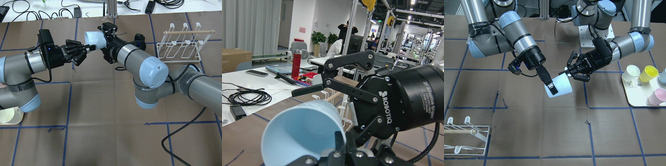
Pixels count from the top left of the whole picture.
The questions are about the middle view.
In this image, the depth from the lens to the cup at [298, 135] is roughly 19.5 cm.
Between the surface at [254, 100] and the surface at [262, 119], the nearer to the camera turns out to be the surface at [262, 119].
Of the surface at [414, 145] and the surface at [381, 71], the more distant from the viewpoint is the surface at [414, 145].
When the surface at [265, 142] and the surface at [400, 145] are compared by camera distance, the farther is the surface at [400, 145].
